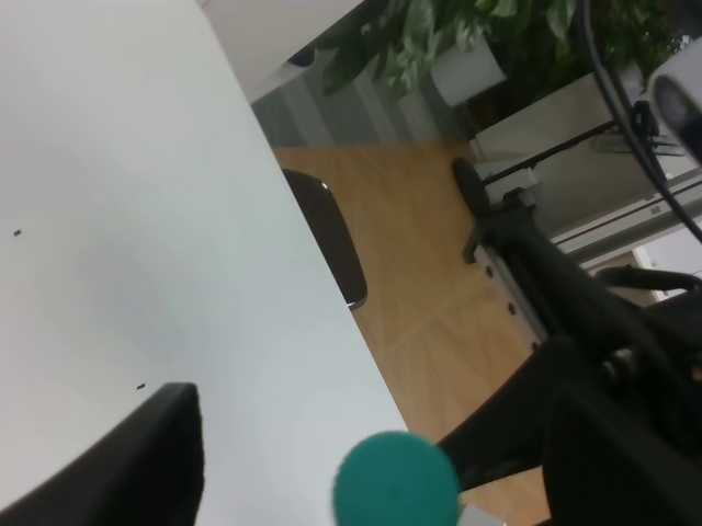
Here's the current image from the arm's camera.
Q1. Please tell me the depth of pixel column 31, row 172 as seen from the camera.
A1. 14.2 in.

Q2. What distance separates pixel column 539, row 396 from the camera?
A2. 7.5 in.

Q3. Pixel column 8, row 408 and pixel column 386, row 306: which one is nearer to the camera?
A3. Pixel column 8, row 408.

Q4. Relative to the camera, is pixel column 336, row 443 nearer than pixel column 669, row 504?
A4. Nope.

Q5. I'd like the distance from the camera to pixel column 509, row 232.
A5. 8.4 in.

